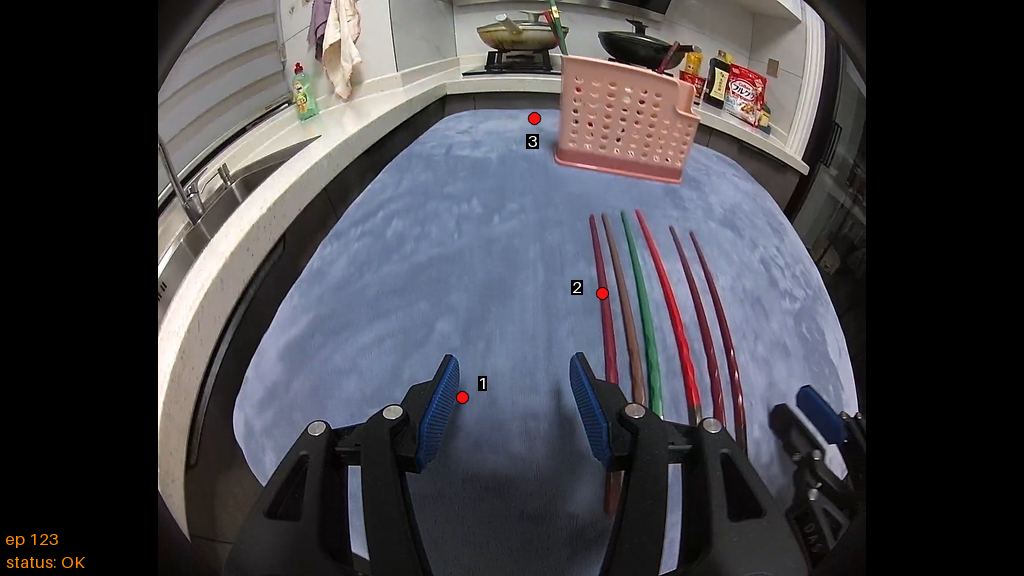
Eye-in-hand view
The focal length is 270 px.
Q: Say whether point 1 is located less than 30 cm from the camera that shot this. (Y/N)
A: Y
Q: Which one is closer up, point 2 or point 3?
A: point 2
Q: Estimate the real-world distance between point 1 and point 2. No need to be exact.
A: about 12 cm
